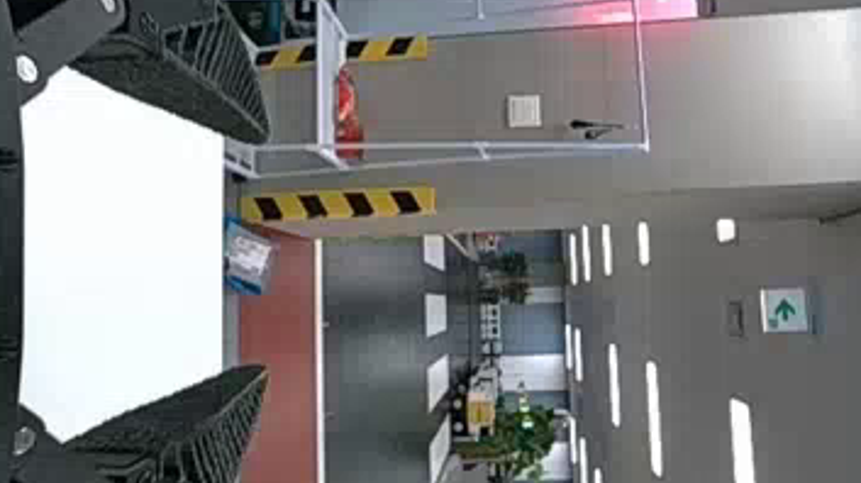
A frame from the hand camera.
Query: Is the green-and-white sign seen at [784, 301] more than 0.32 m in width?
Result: Nope.
